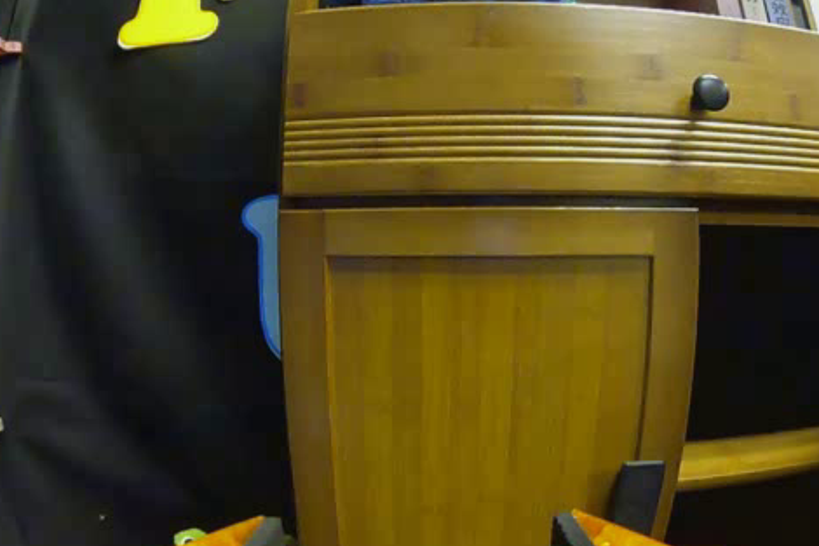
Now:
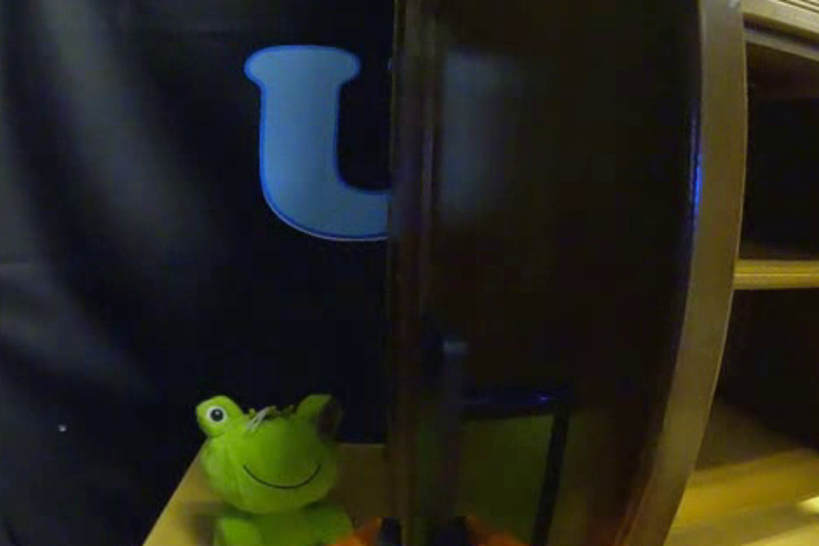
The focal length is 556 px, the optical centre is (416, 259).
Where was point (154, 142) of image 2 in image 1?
[166, 282]
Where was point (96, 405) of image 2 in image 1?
[130, 504]
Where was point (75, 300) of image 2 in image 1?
[108, 416]
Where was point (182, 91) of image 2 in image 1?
[187, 235]
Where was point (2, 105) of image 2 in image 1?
[34, 240]
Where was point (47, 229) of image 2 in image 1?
[81, 353]
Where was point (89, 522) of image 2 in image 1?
out of view
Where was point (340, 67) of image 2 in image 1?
hidden
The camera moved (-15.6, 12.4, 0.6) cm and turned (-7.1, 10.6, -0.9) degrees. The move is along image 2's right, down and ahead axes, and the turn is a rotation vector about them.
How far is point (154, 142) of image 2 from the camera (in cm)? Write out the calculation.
Same point in image 1: (166, 282)
Lens distortion: too large to triangulate
Depth by eye ~ 70.1 cm
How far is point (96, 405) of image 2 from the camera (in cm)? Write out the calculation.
Same point in image 1: (130, 504)
Lens distortion: too large to triangulate
Depth by eye ~ 75.1 cm
